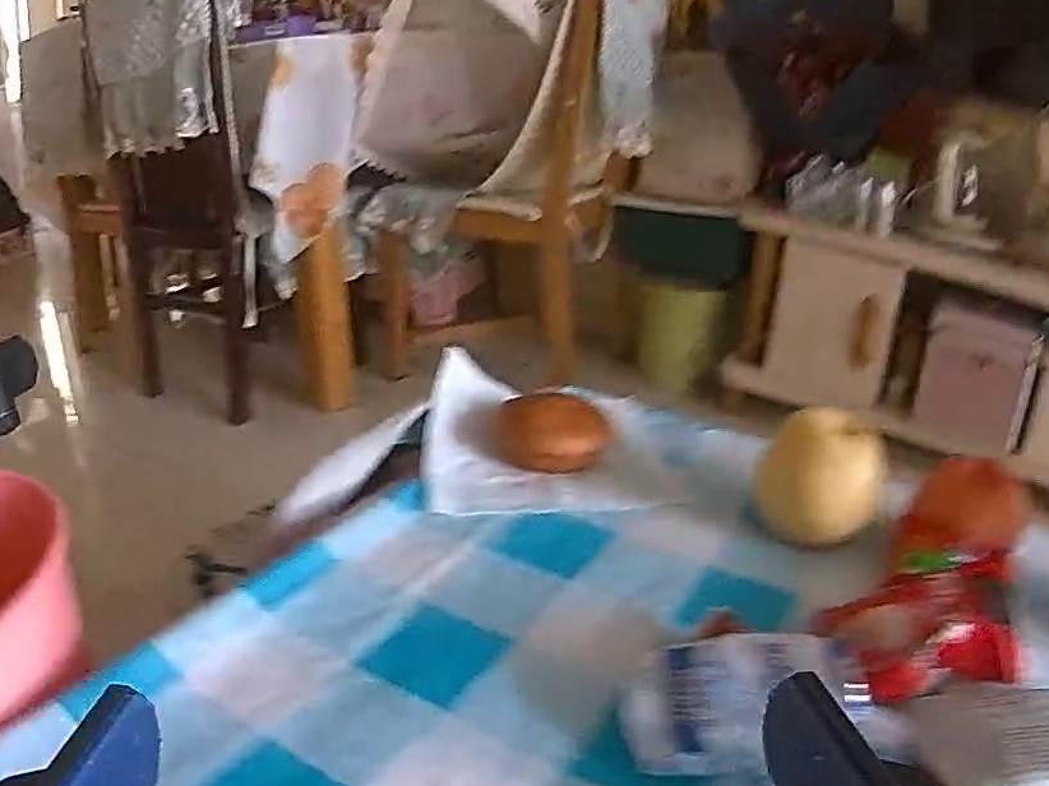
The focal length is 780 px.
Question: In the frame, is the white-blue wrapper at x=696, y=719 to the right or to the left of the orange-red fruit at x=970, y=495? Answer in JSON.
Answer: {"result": "left"}

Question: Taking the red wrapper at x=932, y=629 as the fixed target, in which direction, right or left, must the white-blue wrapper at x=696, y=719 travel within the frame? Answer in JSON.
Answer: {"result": "right"}

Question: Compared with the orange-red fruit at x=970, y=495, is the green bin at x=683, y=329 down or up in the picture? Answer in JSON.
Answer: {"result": "up"}

